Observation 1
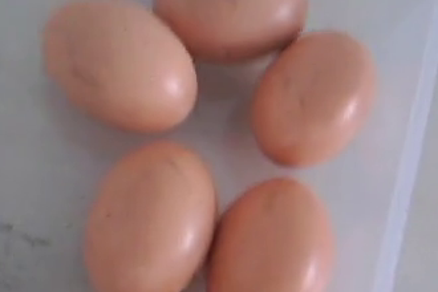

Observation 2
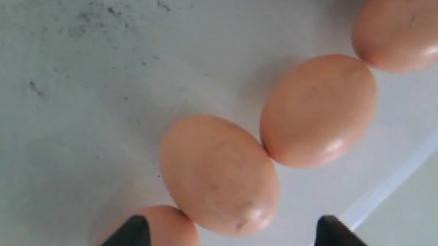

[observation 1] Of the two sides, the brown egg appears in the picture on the left.
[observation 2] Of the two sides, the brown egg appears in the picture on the right.
